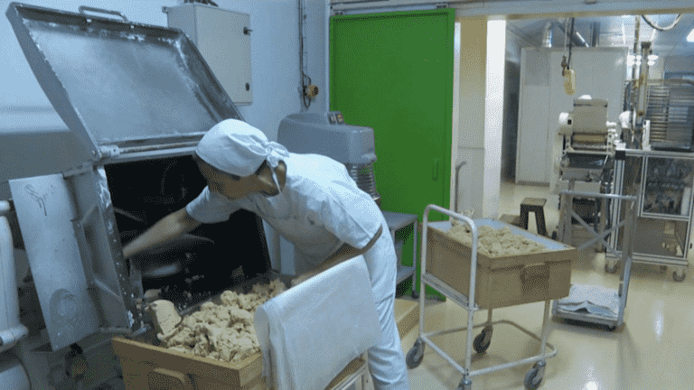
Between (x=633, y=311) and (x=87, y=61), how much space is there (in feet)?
12.2

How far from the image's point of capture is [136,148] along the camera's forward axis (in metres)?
1.63

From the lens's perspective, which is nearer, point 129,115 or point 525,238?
point 129,115

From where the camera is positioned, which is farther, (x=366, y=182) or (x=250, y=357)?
(x=366, y=182)

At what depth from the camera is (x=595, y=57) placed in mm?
8102

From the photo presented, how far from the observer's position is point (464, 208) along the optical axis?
534cm

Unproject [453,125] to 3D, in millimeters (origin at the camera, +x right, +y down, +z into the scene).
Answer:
(726, -479, 3611)

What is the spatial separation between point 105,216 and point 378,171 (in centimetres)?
259

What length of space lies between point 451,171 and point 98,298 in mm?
2596

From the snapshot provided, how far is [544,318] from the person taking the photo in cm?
268

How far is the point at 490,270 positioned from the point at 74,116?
1753 millimetres

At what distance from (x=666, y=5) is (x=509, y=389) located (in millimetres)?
2378

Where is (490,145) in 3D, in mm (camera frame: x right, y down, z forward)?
(1496, -514, 5516)

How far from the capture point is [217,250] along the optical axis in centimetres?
213

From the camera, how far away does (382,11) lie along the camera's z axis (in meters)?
3.67

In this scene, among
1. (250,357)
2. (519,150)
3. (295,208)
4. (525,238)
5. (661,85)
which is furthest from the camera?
(519,150)

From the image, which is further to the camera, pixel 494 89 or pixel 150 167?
pixel 494 89

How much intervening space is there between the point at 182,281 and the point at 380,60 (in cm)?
232

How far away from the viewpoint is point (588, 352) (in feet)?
10.2

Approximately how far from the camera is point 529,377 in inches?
106

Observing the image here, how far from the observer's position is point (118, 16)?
2227mm

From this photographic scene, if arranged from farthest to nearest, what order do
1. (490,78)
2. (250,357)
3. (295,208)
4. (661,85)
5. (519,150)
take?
1. (519,150)
2. (490,78)
3. (661,85)
4. (295,208)
5. (250,357)

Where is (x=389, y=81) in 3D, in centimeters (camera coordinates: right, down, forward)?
(30, -80, 372)
